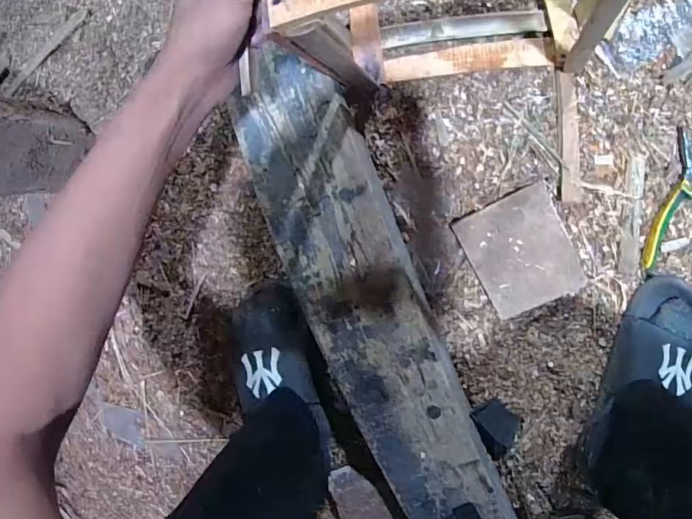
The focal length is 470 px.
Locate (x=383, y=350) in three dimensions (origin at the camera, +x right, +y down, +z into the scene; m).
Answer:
(0.037, 0.092, 0.469)

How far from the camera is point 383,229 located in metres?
0.451

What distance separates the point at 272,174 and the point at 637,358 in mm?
435

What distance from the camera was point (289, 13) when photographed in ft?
0.857

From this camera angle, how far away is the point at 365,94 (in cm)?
48.3

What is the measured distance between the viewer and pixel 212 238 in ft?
1.875

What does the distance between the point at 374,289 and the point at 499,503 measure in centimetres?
28.7

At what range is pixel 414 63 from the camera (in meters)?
0.474

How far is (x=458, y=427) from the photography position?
0.463m

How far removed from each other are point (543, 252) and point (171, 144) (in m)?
0.364

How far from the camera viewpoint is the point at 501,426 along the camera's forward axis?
0.499 metres

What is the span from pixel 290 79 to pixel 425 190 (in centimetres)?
18.7

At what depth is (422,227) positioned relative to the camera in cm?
50.3

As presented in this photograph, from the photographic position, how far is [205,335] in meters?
0.588

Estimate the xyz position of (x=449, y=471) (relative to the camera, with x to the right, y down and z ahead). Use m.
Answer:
(0.107, 0.234, 0.473)

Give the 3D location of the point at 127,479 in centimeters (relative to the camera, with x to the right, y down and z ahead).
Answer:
(-40.4, 35.0, 68.8)

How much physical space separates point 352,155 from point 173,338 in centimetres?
34.9

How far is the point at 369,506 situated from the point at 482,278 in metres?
0.326
